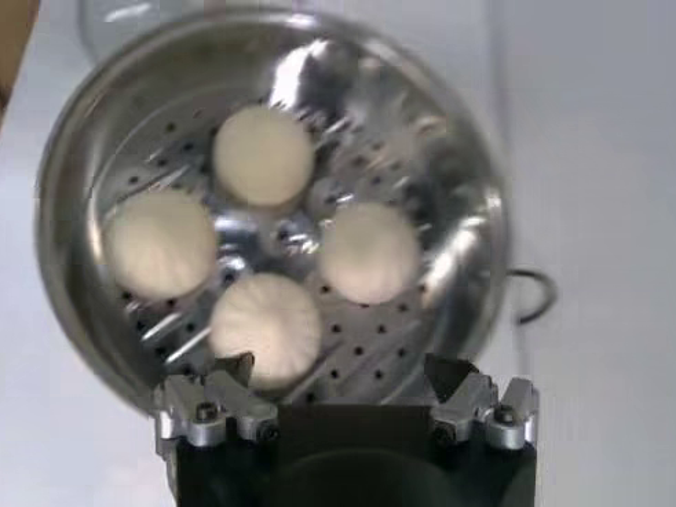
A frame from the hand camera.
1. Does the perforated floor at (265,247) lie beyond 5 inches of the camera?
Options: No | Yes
Yes
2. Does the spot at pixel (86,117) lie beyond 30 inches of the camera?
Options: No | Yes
No
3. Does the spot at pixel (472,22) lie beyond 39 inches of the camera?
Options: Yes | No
No
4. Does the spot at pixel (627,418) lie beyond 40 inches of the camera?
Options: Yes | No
No
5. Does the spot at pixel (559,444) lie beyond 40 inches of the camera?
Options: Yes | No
No
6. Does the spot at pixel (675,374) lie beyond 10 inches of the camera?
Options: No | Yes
Yes
